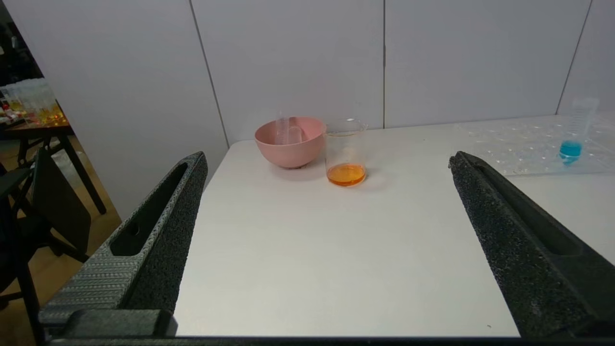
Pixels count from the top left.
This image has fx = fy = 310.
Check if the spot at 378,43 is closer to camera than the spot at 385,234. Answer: Nope
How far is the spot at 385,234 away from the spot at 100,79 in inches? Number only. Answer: 29.0
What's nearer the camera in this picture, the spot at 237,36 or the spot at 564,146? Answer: spot at 564,146
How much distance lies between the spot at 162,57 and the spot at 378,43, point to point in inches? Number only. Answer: 19.1
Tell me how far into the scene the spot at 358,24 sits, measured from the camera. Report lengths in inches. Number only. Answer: 25.5
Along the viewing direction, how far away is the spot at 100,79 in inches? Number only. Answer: 28.9
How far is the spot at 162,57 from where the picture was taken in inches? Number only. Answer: 27.5
